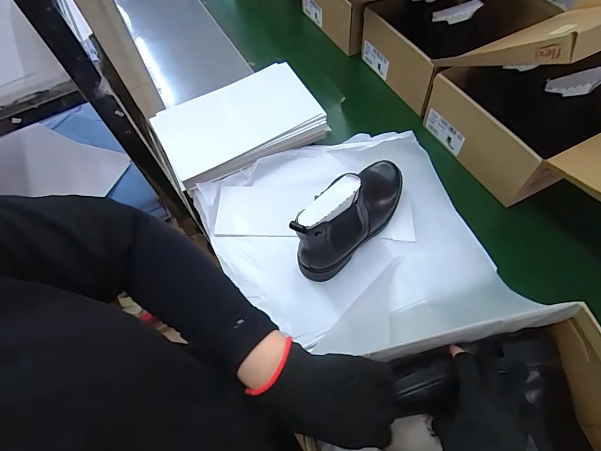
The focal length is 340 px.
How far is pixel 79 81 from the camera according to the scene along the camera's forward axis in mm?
501

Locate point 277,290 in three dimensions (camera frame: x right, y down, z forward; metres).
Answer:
(-0.036, 0.102, 0.533)

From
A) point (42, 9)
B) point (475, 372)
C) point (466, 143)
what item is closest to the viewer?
point (475, 372)

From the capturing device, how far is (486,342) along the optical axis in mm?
427

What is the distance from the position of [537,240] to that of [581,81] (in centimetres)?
27.2

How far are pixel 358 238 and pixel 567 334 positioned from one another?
29.0 cm

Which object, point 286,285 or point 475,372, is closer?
point 475,372

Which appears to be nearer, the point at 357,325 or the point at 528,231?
the point at 357,325

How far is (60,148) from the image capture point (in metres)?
0.79

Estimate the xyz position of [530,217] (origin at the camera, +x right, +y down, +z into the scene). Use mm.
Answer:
(413, -15, 606)

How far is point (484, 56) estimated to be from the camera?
1.791ft

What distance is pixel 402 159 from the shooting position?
63.6 cm

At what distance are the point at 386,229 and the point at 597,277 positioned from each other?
366 millimetres

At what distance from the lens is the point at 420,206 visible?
0.62 meters

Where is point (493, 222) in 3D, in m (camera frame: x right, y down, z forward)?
(0.369, -0.006, 0.644)

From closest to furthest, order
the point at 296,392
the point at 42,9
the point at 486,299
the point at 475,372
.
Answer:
the point at 296,392 < the point at 475,372 < the point at 42,9 < the point at 486,299

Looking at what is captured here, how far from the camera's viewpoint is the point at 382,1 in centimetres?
71.7

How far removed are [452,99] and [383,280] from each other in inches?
14.69

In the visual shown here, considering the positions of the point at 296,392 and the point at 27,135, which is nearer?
the point at 296,392

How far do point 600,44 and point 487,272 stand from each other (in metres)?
0.34

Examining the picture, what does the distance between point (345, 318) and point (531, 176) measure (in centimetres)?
38.8

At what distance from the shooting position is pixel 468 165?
66.8cm

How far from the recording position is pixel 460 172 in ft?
2.28
